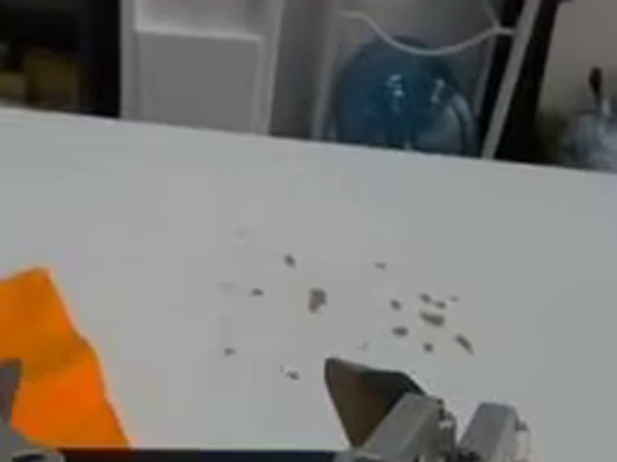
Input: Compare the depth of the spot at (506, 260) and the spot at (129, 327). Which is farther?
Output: The more distant is the spot at (506, 260).
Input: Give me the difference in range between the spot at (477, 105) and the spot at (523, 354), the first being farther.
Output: Around 1.342 m deeper.
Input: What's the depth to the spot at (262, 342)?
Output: Estimated at 0.373 m.
